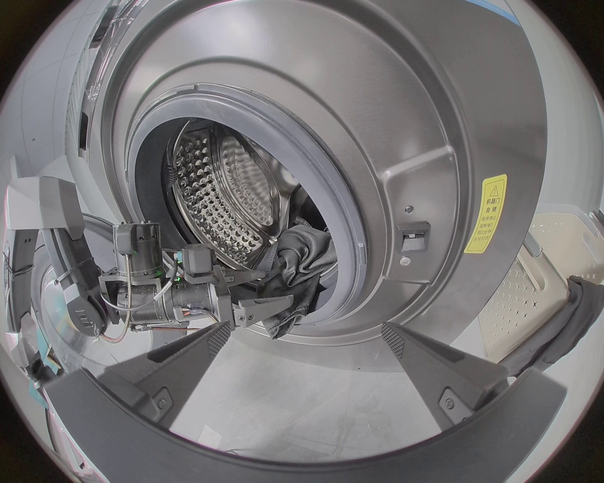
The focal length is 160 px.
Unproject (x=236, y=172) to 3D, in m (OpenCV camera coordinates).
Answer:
(-0.193, -0.203, 0.433)

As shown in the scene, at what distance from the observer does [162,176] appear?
0.601ft

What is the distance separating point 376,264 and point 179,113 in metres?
0.18

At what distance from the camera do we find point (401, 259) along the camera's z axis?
110mm

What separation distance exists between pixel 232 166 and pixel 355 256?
453 millimetres

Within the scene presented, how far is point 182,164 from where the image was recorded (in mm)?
325

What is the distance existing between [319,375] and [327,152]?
528 millimetres

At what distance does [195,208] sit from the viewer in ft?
1.29

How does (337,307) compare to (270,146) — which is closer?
(270,146)

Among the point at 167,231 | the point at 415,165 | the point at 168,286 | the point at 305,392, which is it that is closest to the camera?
the point at 415,165

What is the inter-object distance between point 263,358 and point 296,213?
0.49m

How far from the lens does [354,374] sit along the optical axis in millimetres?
356

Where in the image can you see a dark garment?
(302, 258)

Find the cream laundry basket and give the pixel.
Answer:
(535, 276)

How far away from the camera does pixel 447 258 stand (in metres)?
0.09

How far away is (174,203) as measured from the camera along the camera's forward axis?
0.24m

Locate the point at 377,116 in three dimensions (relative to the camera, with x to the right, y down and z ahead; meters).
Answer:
(0.036, -0.060, 0.062)

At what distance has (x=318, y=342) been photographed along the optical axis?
0.26 meters

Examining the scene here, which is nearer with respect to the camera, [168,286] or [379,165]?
[379,165]
